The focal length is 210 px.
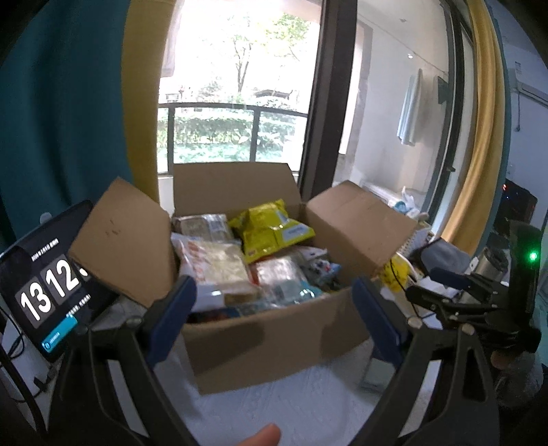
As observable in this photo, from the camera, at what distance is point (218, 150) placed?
175.5cm

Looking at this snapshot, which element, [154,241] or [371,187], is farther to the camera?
[371,187]

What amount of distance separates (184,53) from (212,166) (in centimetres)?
158.0

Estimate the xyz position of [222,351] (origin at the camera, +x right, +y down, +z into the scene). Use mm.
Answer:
(-48, 124, 168)

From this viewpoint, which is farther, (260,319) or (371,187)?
(371,187)

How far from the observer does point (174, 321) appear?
0.084 metres

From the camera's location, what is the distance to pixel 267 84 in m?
1.640

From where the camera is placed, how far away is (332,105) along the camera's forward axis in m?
0.412

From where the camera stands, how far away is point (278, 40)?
1452 millimetres

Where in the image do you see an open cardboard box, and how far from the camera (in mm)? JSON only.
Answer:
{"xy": [274, 339], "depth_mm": 190}

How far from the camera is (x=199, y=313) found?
0.179 metres

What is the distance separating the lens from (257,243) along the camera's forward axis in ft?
1.063

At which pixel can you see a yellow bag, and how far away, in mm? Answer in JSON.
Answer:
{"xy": [270, 227], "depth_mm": 332}

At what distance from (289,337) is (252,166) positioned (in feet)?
1.137

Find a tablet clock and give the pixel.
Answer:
(44, 288)

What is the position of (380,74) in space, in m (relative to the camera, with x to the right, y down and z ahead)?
(1.138, -1.537, 1.593)

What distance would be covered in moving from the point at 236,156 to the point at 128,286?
1849 millimetres

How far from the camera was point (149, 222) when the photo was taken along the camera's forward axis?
9.77 inches

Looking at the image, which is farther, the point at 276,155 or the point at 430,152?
the point at 276,155

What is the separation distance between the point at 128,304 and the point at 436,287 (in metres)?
0.591
